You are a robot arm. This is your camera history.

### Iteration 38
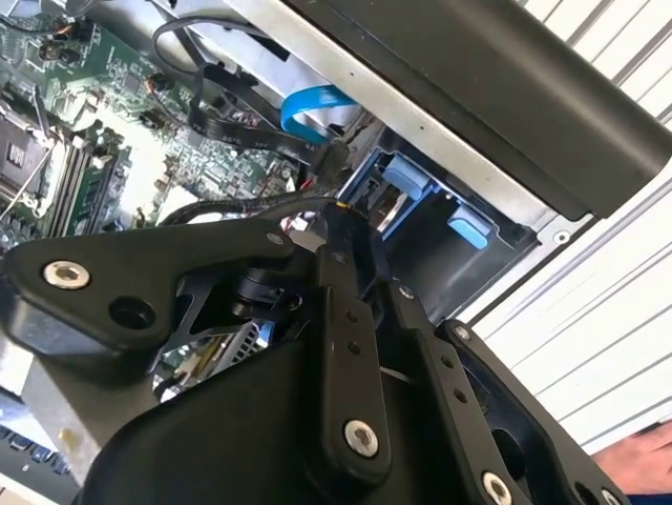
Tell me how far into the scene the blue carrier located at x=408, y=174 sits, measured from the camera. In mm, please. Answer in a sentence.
It's about 156 millimeters away.

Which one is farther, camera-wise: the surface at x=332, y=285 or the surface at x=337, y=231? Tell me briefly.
the surface at x=337, y=231

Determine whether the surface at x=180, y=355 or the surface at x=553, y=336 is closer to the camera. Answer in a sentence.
The closer one is the surface at x=553, y=336.

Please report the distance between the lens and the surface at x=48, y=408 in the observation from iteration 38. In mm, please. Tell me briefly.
Roughly 65 millimeters from the viewpoint.

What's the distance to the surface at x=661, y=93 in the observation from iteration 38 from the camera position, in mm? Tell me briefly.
Somewhere near 253 millimeters.


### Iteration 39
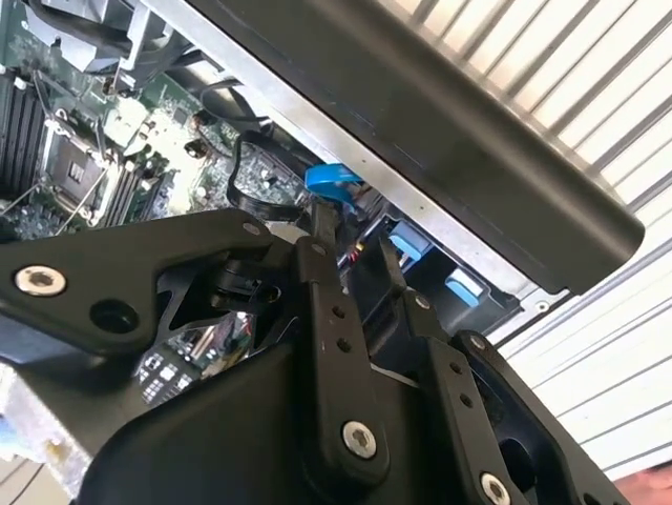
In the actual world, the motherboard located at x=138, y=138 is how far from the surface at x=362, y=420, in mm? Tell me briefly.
Just about 363 millimeters.

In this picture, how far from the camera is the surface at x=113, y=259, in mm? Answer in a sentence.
The surface at x=113, y=259 sits about 80 millimeters away.

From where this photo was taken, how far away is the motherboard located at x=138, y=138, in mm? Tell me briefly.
Close to 361 millimeters.

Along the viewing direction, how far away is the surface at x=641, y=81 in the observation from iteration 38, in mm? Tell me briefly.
252 millimeters, roughly.

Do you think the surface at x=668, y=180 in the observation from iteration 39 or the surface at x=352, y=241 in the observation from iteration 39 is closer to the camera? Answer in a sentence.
The surface at x=352, y=241 in the observation from iteration 39 is closer.

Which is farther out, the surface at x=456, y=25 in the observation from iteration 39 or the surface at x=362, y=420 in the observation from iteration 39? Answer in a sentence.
It's the surface at x=456, y=25 in the observation from iteration 39.

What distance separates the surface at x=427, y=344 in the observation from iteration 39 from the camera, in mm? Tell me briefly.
Somewhere near 102 millimeters.

